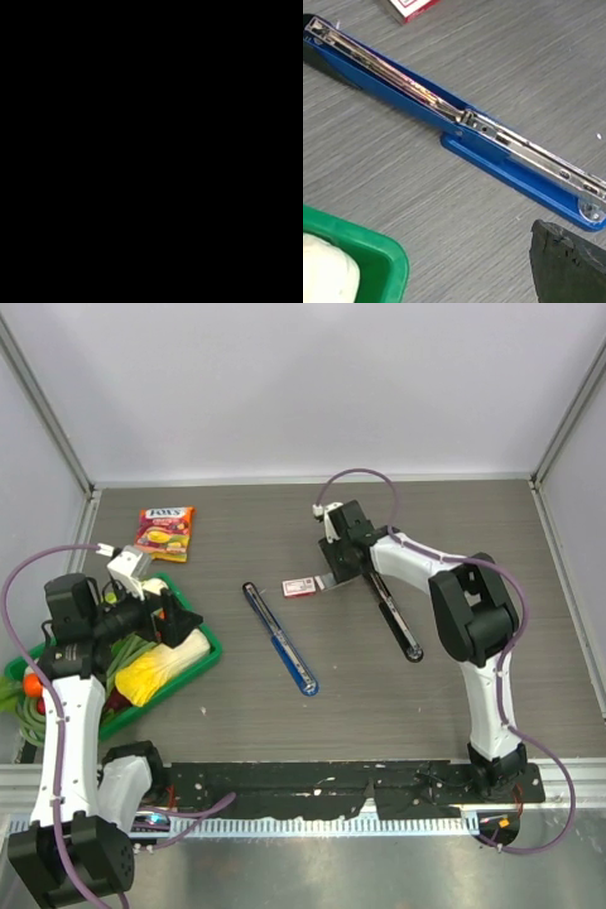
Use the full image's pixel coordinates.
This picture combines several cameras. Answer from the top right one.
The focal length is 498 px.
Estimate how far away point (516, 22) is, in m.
0.440
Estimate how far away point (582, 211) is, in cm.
39.2
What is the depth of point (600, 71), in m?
0.451
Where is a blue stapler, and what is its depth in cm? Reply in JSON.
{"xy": [458, 122], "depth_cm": 36.5}
